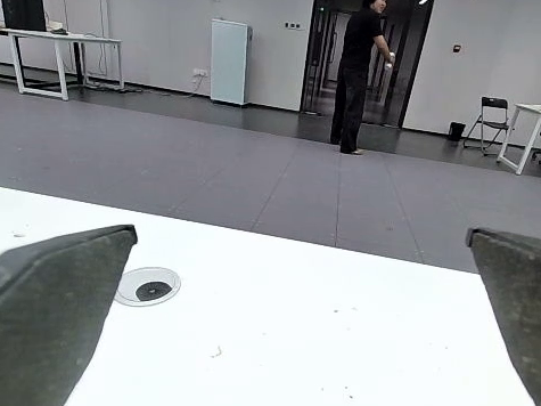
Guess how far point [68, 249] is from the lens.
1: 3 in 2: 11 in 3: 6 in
1: 3 in
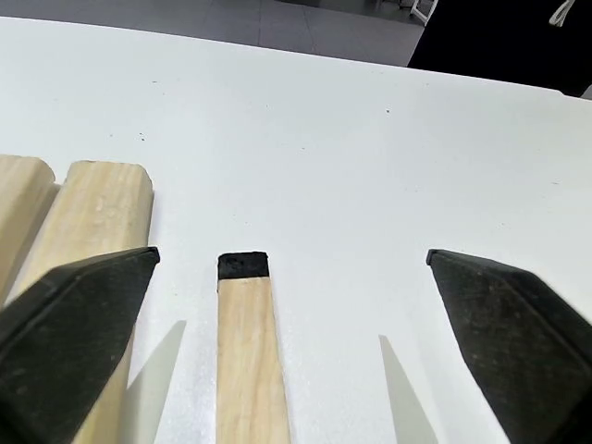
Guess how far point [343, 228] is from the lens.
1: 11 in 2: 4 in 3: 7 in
3: 7 in
